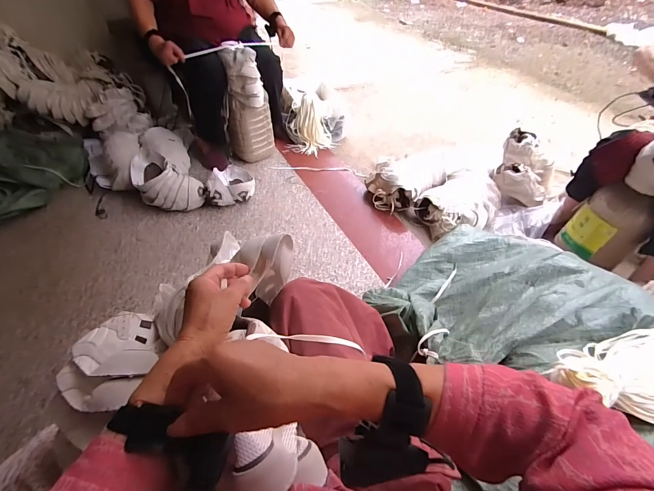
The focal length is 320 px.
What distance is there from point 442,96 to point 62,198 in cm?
221.6

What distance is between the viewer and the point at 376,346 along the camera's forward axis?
748 mm

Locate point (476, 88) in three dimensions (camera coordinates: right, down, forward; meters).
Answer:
(1.066, -1.117, 2.279)

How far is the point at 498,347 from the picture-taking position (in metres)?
0.651

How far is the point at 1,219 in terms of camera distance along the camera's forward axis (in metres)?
1.128

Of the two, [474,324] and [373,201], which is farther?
[373,201]

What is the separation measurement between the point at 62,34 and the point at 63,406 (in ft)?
6.117

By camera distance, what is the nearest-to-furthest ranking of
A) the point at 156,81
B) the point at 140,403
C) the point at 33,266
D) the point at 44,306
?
the point at 140,403 → the point at 44,306 → the point at 33,266 → the point at 156,81

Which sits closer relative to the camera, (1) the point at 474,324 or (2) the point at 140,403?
(2) the point at 140,403

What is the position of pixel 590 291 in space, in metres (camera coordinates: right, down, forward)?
(0.578, 0.101, 0.702)

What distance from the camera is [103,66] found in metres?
1.509

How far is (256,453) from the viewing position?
12.13 inches

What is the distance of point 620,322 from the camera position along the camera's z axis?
65.5cm

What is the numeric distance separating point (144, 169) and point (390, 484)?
4.323 ft

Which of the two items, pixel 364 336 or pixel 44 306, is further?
pixel 44 306

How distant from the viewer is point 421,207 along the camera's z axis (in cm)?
119.2

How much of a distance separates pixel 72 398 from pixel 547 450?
484 millimetres

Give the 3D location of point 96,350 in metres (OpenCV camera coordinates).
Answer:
(-0.300, 0.137, 0.417)

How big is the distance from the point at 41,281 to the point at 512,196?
5.693ft

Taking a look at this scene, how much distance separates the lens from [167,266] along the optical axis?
1076mm

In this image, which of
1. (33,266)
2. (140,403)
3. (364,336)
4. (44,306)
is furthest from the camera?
(33,266)

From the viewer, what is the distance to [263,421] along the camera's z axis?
0.238m

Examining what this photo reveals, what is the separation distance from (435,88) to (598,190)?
1531 millimetres
